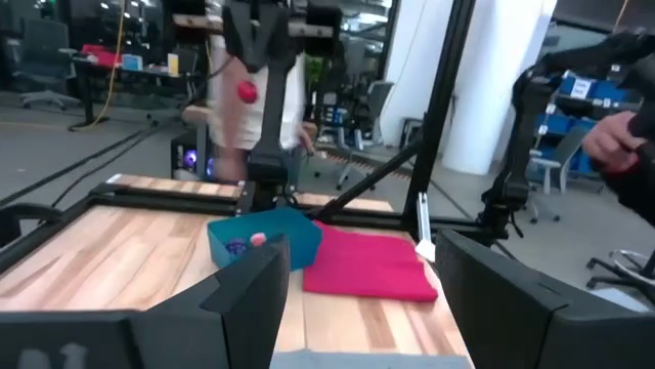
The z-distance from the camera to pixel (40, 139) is 321.2cm.
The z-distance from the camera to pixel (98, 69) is 356.4cm.
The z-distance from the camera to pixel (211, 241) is 57.8cm.
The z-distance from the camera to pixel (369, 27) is 421.0cm.
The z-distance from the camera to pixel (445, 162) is 435.1cm.
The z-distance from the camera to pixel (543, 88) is 72.1cm.
